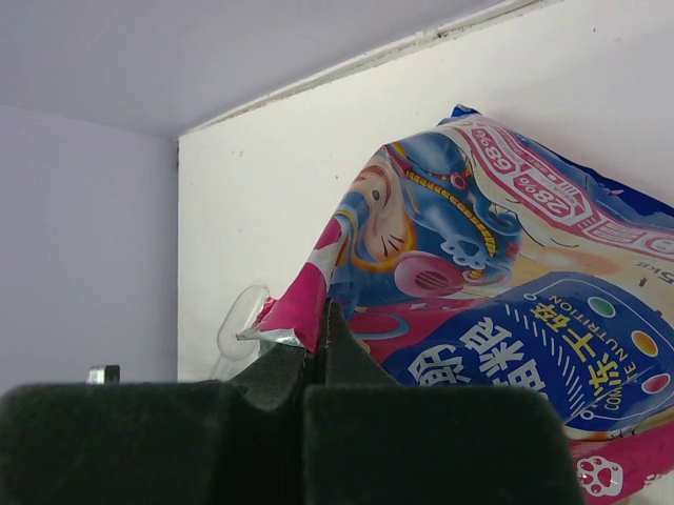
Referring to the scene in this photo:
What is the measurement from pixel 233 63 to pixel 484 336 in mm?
531

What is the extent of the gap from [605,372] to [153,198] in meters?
0.885

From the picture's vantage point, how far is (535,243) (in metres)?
0.269

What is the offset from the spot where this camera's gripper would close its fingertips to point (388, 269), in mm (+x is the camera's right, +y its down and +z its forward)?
(29, -13, 47)

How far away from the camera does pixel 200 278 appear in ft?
2.624

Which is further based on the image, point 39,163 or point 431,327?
point 39,163

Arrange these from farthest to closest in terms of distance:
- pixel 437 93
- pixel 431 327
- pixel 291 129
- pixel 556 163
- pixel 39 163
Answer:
pixel 39 163 > pixel 291 129 > pixel 437 93 > pixel 556 163 > pixel 431 327

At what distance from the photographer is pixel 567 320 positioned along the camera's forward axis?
201mm

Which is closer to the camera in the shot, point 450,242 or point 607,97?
point 450,242

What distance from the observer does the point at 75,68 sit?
0.581 m

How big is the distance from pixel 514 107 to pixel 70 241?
2.546 feet

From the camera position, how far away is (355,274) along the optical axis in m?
0.176

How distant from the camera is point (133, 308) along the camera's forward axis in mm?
849

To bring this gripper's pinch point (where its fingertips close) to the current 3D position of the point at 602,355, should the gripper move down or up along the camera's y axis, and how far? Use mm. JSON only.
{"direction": "down", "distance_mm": 28}

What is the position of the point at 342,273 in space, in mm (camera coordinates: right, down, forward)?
(1, 7, 164)

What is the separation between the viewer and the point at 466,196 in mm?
263

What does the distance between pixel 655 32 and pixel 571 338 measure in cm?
29.3

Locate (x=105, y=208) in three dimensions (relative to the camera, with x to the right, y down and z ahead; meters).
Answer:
(-0.463, -0.091, 0.811)

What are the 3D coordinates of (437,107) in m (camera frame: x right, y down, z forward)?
(0.109, -0.164, 0.459)

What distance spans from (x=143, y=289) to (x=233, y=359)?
29.0cm

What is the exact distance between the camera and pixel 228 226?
738 millimetres

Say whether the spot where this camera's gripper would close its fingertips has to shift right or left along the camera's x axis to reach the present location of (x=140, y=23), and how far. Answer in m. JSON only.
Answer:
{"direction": "left", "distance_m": 0.223}

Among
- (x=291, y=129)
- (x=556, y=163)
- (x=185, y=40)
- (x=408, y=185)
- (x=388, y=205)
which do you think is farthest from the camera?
(x=291, y=129)

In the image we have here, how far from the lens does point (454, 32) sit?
45.0 centimetres

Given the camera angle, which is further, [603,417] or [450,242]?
[450,242]

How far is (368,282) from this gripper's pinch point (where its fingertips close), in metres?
0.039

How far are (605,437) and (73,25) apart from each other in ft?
2.058
